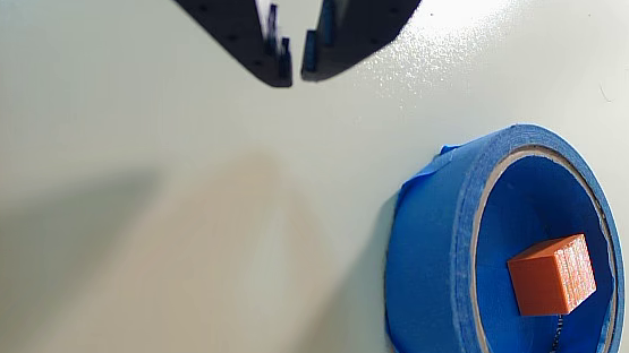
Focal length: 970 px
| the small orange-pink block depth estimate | 179 mm |
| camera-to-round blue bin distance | 161 mm |
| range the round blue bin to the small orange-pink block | 30 mm |
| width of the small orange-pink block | 15 mm |
